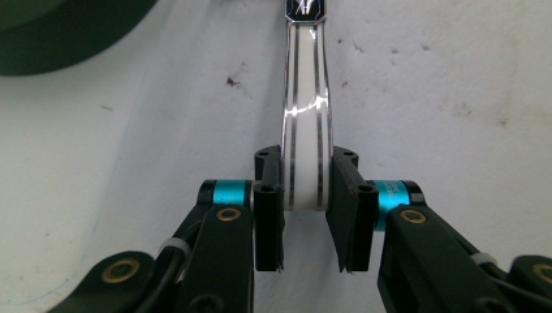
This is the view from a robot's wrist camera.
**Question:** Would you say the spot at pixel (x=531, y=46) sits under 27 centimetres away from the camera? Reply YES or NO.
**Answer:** YES

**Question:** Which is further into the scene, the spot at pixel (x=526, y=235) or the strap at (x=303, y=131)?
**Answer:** spot at pixel (x=526, y=235)

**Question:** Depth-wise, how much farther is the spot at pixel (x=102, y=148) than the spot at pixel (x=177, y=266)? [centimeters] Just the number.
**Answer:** 6.9

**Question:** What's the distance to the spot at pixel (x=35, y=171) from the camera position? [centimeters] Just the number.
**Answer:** 12.7

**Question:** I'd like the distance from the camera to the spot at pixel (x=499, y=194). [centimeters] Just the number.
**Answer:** 12.1

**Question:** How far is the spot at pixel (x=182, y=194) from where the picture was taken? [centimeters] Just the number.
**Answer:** 12.4

